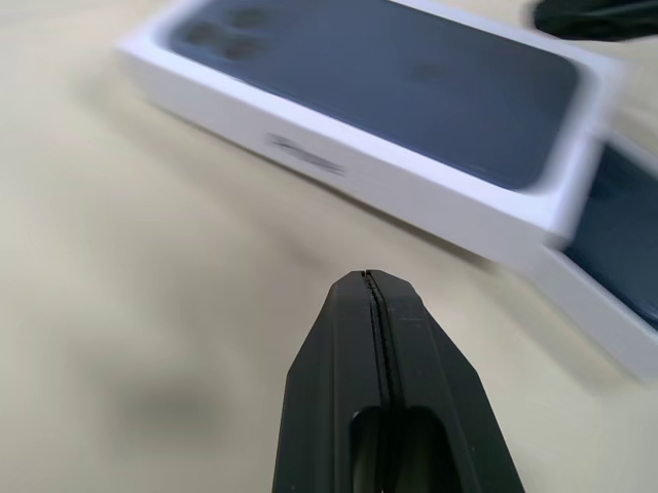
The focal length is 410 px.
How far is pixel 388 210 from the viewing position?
0.139 m

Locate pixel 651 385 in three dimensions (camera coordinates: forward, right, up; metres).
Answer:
(0.133, 0.108, -0.046)

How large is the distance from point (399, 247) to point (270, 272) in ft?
0.155

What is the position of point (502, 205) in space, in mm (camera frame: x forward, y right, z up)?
(115, 49, 12)

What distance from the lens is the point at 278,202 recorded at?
152mm

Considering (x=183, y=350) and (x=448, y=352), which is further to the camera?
(x=183, y=350)

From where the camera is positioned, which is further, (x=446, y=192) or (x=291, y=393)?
(x=446, y=192)

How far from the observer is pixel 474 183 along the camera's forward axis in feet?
0.387

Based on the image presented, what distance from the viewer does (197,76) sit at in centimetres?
14.1

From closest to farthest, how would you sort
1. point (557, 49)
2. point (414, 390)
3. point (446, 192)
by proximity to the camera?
point (414, 390) < point (446, 192) < point (557, 49)

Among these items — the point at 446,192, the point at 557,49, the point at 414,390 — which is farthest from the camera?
the point at 557,49

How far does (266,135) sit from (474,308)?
0.309ft

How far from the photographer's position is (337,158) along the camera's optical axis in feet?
0.430

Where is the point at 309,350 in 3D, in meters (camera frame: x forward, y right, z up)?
(0.070, -0.003, -0.018)

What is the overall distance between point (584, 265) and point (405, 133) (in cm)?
7.9

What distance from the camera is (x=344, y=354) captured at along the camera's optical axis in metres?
0.064

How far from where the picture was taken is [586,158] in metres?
0.130

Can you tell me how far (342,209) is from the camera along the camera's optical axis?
15.4 centimetres

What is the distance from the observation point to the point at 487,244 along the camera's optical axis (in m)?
0.128

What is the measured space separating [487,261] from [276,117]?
92 mm

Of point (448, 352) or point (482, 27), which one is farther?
point (482, 27)

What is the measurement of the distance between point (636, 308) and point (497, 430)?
0.110m
